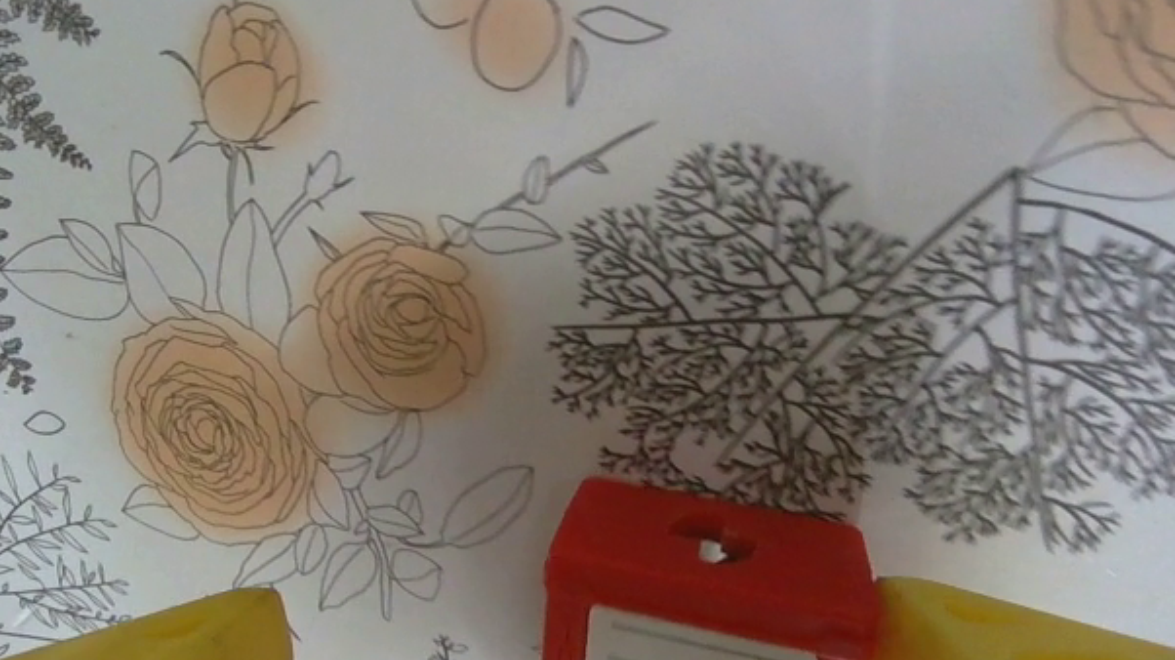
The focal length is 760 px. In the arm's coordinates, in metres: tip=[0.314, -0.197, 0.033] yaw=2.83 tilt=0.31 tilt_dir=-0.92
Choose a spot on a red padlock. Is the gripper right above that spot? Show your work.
Red padlock: at (709, 643)
Where the gripper would land: (571, 621)
Offset right in the image ~ 0.017 m
Offset up in the image ~ 0.001 m
Image right, in the arm's axes = (cos(yaw), sin(yaw)) = (cos(2.83), sin(2.83)) = (-0.952, 0.307)
Image up, in the arm's axes = (-sin(yaw), cos(yaw)) = (-0.307, -0.952)
Move = offset right * image right + offset up * image up = 0.017 * (-0.952, 0.307) + 0.001 * (-0.307, -0.952) = (-0.016, 0.004) m
New position = tip + move = (0.314, -0.197) + (-0.016, 0.004) = (0.298, -0.193) m
Length of the move = sqrt((-0.016)**2 + 0.004**2) = 0.016 m
Lined up (within 0.02 m)? 0.016 < 0.02, so yes
